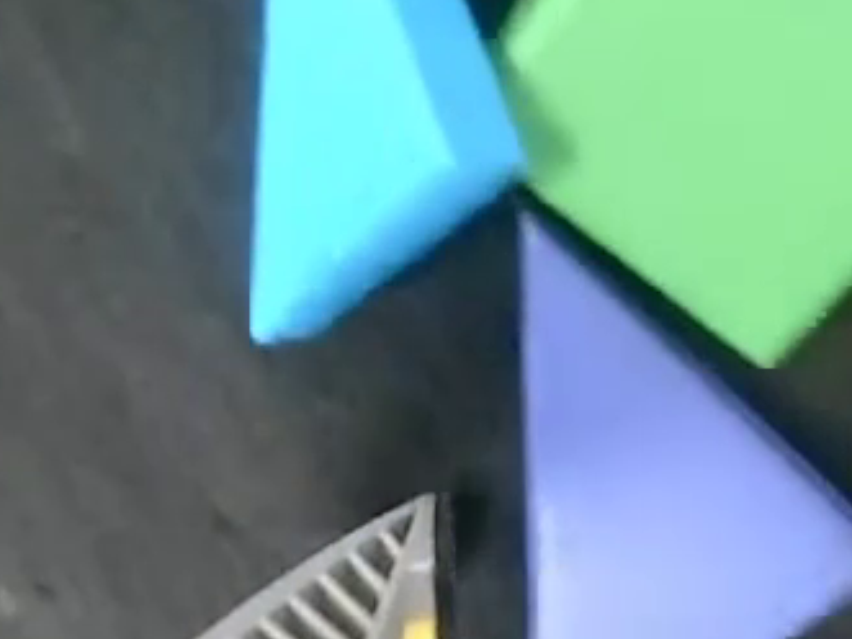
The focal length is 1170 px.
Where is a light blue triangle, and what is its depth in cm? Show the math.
Position in the image: (346, 88)
Edge pixels: (262, 47), (493, 60)
Size in the image = sqrt((493 - 262)^2 + (60 - 47)^2) = 231 px
True size: about 1.9 cm
Depth = focal length * true size / size in the image = 1170 * 1.9 / 231 = 9.6 cm
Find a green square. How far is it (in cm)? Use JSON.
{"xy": [783, 45], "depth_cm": 9.3}
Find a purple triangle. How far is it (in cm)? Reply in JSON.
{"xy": [655, 552], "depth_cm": 11.2}
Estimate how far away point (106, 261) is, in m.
0.112
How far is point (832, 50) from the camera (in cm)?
9.3
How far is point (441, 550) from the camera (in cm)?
11.7
